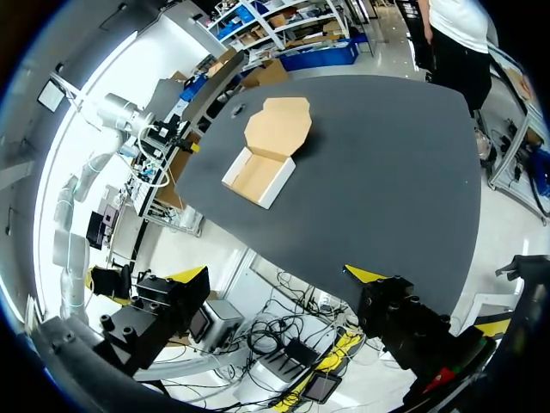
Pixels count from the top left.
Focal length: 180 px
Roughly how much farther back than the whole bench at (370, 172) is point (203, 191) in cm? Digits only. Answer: 32.2
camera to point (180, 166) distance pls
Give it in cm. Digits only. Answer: 162.6
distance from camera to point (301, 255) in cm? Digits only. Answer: 38.1
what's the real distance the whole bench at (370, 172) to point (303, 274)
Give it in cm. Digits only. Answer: 26.9
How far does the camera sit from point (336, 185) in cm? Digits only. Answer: 39.8
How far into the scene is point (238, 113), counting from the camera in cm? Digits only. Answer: 80.6
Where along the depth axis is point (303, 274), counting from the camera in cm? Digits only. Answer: 36.0
